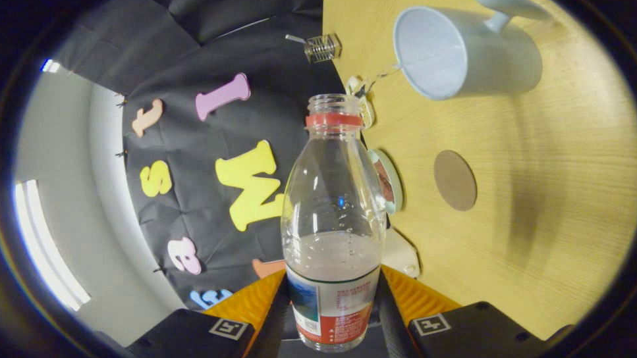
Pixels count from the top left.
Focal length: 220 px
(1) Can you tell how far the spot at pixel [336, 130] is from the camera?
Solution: About 107 millimeters
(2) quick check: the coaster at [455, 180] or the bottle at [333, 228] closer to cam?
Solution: The bottle
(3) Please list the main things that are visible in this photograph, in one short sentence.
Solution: A clear bottle, a pale blue mug, a round brown disc, a wooden table, and colourful letters on a black backdrop are visible.
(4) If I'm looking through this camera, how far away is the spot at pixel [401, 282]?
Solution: About 106 millimeters
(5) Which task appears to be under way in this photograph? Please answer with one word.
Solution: Pouring
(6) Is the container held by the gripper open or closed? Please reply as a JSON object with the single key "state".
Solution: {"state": "open"}
